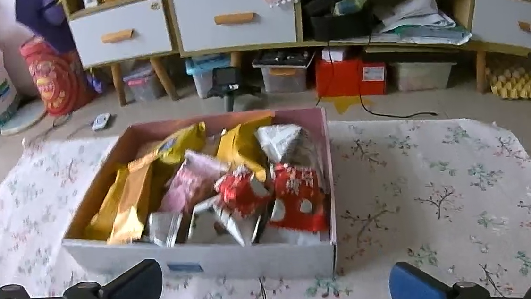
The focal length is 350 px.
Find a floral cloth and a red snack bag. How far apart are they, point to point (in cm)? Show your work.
Floral cloth: at (452, 199), depth ≈ 33.4 cm
Red snack bag: at (300, 199), depth ≈ 27.5 cm
Gap in the image plane ≈ 16.4 cm
Depth gap = 33.4 - 27.5 = 5.9 cm
Total distance = sqrt(gap in the image plane^2 + depth gap^2) = sqrt(16.4^2 + 5.9^2) = 17.4 cm
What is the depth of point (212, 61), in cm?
112.2
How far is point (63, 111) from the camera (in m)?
1.238
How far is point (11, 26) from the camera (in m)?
1.175
